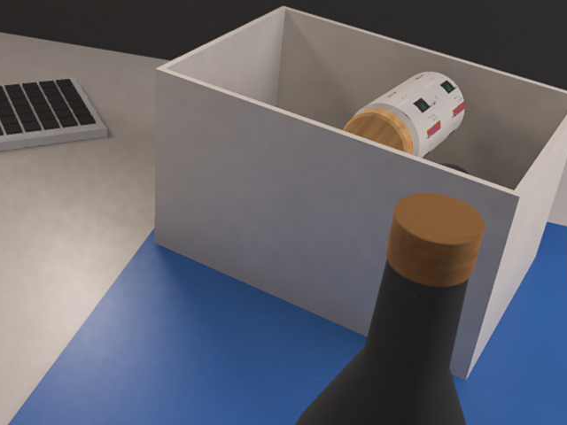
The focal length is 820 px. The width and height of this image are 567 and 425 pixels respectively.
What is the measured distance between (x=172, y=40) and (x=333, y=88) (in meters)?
0.339

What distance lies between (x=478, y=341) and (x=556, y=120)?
0.217 meters

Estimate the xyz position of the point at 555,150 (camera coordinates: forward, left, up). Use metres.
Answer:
(0.622, -0.208, 0.048)

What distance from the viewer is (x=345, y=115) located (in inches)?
32.11

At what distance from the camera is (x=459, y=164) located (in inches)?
30.50

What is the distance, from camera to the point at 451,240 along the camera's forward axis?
0.843 feet

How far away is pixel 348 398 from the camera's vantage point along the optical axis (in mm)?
302

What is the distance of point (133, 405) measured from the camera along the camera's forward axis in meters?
0.586

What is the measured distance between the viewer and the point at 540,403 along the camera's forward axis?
0.621 metres

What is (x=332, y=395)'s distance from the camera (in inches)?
12.32

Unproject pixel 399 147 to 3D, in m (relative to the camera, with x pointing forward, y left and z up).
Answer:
(0.607, -0.086, 0.048)

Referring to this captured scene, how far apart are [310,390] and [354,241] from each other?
11.7 centimetres

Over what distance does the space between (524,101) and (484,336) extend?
215 millimetres

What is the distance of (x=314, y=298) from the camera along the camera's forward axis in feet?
2.225

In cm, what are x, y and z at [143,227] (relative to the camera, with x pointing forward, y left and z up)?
(76.7, 12.9, -1.4)

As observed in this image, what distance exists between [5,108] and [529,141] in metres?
0.549

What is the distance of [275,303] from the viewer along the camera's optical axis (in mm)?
692

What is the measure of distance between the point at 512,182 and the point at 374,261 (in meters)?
0.201
